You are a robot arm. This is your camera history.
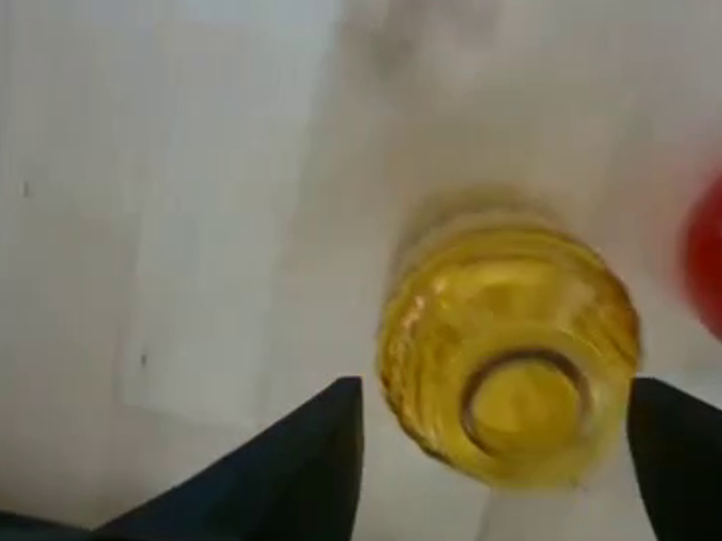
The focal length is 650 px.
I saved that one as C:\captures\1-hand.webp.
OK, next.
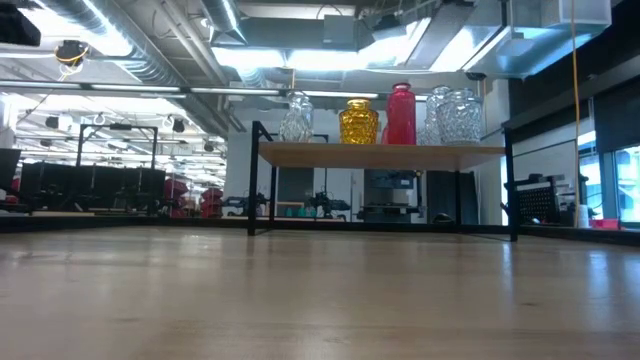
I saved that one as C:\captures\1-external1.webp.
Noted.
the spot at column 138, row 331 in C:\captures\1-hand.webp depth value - 0.23 meters
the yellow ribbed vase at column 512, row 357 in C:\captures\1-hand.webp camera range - 0.13 meters
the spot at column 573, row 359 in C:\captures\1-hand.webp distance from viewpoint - 0.13 meters
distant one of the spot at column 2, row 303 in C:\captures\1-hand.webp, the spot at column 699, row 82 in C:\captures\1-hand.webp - the spot at column 2, row 303 in C:\captures\1-hand.webp
